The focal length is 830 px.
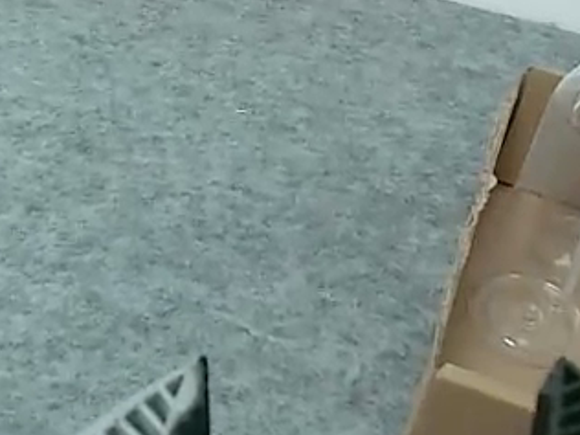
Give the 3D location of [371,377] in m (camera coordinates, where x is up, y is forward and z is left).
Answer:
(-0.050, 0.254, -0.025)

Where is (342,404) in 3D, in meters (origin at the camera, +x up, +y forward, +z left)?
(-0.056, 0.245, -0.016)

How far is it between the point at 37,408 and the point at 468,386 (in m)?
0.121

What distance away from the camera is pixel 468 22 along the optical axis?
43.2cm

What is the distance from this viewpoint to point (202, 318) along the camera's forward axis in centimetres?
26.4

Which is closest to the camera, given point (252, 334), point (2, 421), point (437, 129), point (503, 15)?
point (2, 421)

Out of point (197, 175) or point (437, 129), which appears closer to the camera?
point (197, 175)

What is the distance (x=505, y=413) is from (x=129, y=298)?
130 mm

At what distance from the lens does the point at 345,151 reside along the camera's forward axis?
0.338m

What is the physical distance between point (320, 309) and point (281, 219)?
4.5cm

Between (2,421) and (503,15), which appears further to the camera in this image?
(503,15)

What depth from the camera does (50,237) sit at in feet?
0.929

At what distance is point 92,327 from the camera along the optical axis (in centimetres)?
25.6

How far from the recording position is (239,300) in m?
0.272

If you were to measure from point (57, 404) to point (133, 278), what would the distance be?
0.175 ft

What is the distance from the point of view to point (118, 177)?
31.1 cm

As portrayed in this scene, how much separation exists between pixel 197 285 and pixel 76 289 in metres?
0.039

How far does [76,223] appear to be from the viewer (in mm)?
290

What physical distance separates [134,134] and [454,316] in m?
0.145

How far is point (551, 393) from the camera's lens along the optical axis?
0.360ft

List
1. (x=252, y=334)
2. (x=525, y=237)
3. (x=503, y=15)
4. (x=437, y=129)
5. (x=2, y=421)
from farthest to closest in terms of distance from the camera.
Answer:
(x=503, y=15) > (x=437, y=129) > (x=525, y=237) > (x=252, y=334) > (x=2, y=421)

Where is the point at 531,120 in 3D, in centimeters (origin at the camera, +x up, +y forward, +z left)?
(3.6, 30.9, -9.0)

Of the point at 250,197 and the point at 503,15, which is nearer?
the point at 250,197
